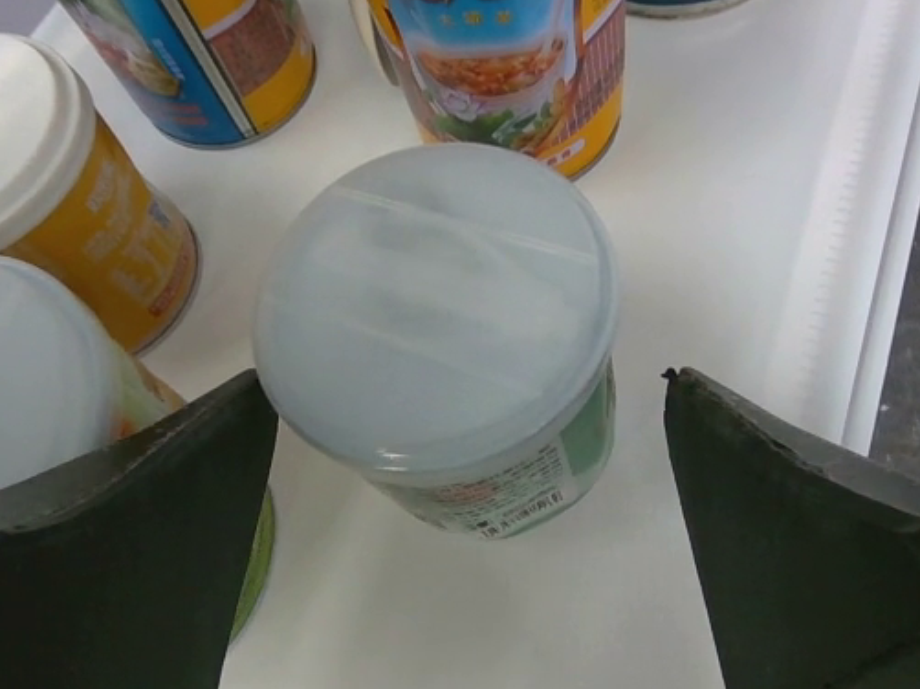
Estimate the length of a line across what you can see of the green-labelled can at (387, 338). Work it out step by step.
Real span ≈ 6.4 cm
Opposite edges: (253, 337), (612, 342)
Span in pixels = √((612 - 253)² + (342 - 337)²) = 359 px
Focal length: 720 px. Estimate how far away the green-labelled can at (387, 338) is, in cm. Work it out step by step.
Distance from the camera = focal length × real span / span in pixels = 720 × 6.4 / 359 = 12.8 cm
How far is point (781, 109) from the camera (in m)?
0.210
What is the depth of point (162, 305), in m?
0.202
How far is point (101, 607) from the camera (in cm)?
8.4
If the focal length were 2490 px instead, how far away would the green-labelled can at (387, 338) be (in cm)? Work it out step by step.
Distance from the camera = focal length × real span / span in pixels = 2490 × 6.4 / 359 = 44.4 cm
